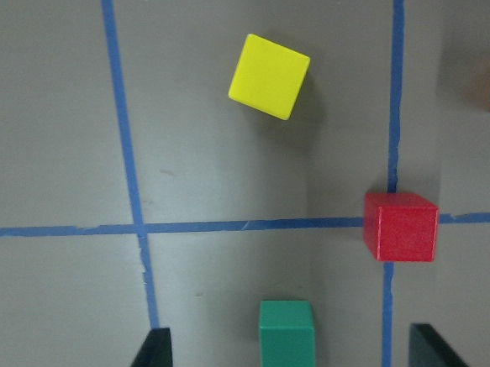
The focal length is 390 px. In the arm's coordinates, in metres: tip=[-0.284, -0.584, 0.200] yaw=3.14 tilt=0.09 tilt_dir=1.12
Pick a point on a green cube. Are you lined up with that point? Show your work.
Green cube: at (285, 324)
Where the gripper would land: (280, 211)
Offset right in the picture ~ 0.002 m
Offset up in the picture ~ -0.095 m
Picture right, in the arm's axes = (cos(yaw), sin(yaw)) = (cos(3.14), sin(3.14)) = (-1.000, 0.002)
Picture up, in the arm's axes = (-sin(yaw), cos(yaw)) = (-0.002, -1.000)
Move = offset right * picture right + offset up * picture up = 0.002 * (-1.000, 0.002) + (-0.095) * (-0.002, -1.000) = (-0.002, 0.095) m
Target = tip + move = (-0.284, -0.584) + (-0.002, 0.095) = (-0.286, -0.489) m
Distance to move = sqrt((-0.002)**2 + 0.095**2) = 0.095 m
Lined up (within 0.02 m)? 0.095 >= 0.02, so no
